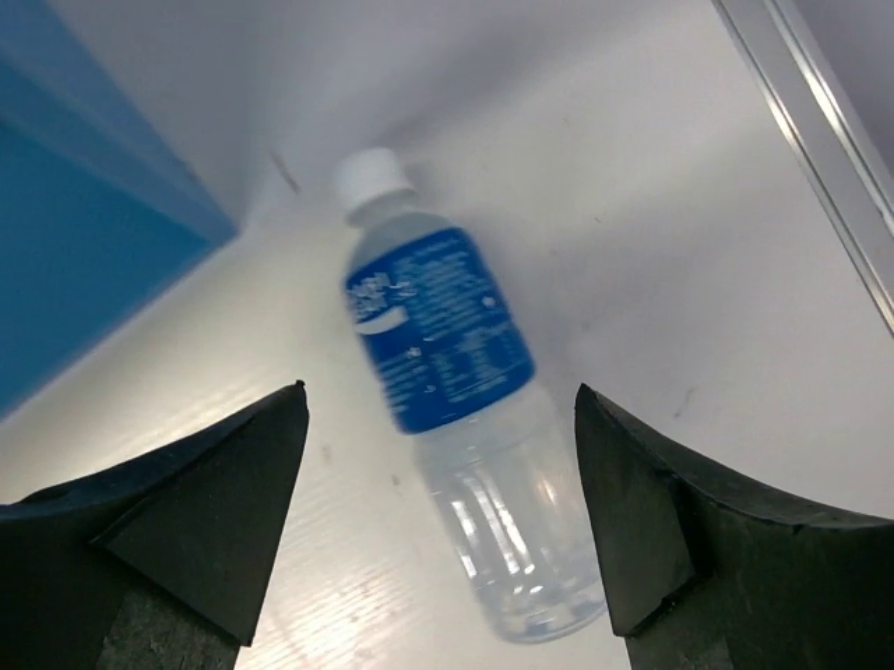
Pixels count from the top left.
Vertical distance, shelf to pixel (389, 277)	0.05 metres.
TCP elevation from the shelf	0.12 metres.
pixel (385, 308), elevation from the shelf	0.05 metres.
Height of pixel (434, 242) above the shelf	0.05 metres.
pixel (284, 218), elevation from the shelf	0.00 metres.
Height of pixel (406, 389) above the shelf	0.05 metres.
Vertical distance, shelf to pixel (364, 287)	0.05 metres.
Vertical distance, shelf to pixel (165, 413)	0.00 metres.
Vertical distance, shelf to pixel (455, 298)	0.06 metres.
